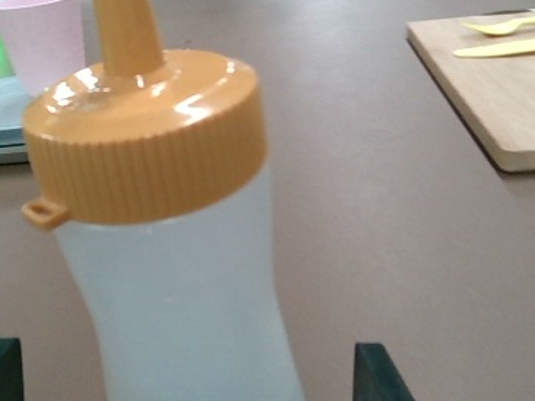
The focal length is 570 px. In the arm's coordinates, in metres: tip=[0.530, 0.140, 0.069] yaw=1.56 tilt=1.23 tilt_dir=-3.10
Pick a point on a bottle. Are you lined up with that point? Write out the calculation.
Bottle: at (146, 144)
Going straight down, the gripper lands at: (192, 353)
Error right in the picture ~ 0.007 m (as if seen from straight overhead; perspective puts the point's pixel left of the landing spot)
Error up in the picture ~ -0.030 m (as if seen from straight overhead; perspective puts the point's pixel above the landing spot)
Picture right, in the arm's axes = (cos(yaw), sin(yaw)) = (cos(1.56), sin(1.56)) = (0.011, 1.000)
Picture up, in the arm's axes = (-sin(yaw), cos(yaw)) = (-1.000, 0.011)
Move = error right * picture right + error up * picture up = 0.007 * (0.011, 1.000) + (-0.030) * (-1.000, 0.011) = (0.030, 0.007) m
Target = tip + move = (0.530, 0.140) + (0.030, 0.007) = (0.560, 0.147) m
Distance to move = sqrt(0.030**2 + 0.007**2) = 0.031 m
Lined up (within 0.02 m)? 0.031 >= 0.02, so no
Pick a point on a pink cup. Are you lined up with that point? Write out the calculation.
Pink cup: at (40, 24)
Going straight down, the gripper lands at: (192, 353)
Error right in the picture ~ -0.139 m
Error up in the picture ~ 0.342 m
Picture right, in the arm's axes = (cos(yaw), sin(yaw)) = (cos(1.56), sin(1.56)) = (0.011, 1.000)
Picture up, in the arm's axes = (-sin(yaw), cos(yaw)) = (-1.000, 0.011)
Move = error right * picture right + error up * picture up = -0.139 * (0.011, 1.000) + 0.342 * (-1.000, 0.011) = (-0.344, -0.135) m
Target = tip + move = (0.530, 0.140) + (-0.344, -0.135) = (0.186, 0.005) m
Distance to move = sqrt((-0.344)**2 + (-0.135)**2) = 0.370 m
Lined up (within 0.02 m)? 0.370 >= 0.02, so no
